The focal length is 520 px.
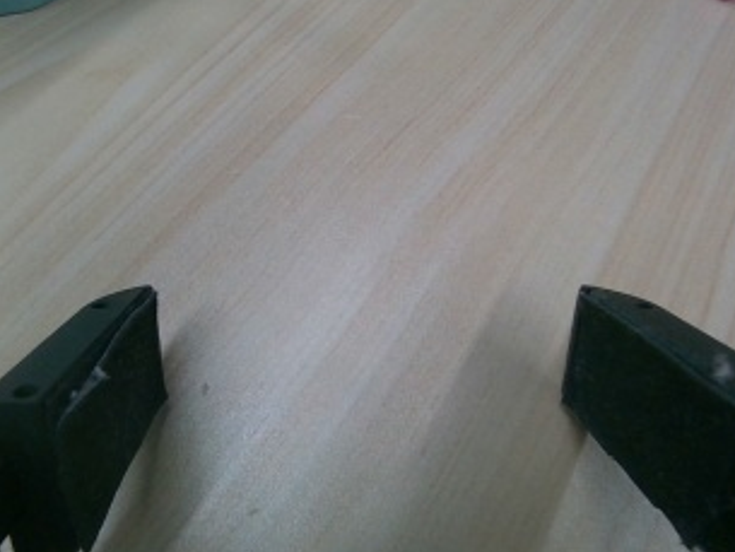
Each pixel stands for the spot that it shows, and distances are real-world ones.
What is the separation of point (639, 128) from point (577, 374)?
90mm

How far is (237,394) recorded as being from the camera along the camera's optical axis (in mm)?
105

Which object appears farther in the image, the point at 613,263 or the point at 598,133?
the point at 598,133

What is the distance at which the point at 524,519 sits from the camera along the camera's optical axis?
9.8cm

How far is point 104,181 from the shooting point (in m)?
0.13

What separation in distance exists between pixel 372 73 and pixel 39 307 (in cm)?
10.8

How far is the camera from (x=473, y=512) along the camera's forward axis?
9.8 cm

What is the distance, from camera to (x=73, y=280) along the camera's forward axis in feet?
0.37

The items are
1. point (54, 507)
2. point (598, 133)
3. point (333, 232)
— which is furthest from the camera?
point (598, 133)

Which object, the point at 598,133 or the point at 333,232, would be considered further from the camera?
the point at 598,133

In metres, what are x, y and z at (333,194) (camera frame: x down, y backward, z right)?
(-0.020, -0.131, -0.009)

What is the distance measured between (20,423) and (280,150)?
0.313ft

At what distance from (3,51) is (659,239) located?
18.6 cm

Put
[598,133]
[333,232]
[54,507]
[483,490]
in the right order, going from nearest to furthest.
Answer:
[54,507], [483,490], [333,232], [598,133]

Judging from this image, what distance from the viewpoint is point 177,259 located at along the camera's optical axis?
11.8 centimetres

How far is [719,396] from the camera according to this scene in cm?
6.5

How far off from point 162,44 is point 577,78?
0.12 metres

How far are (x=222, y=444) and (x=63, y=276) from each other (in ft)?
0.18

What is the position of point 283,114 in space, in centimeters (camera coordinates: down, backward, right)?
(-4.4, -14.2, -2.3)

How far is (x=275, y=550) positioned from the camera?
92 millimetres

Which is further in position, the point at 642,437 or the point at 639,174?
the point at 639,174

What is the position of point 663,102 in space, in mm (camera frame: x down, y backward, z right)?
(-49, -157, 83)

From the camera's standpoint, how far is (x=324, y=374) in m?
0.11
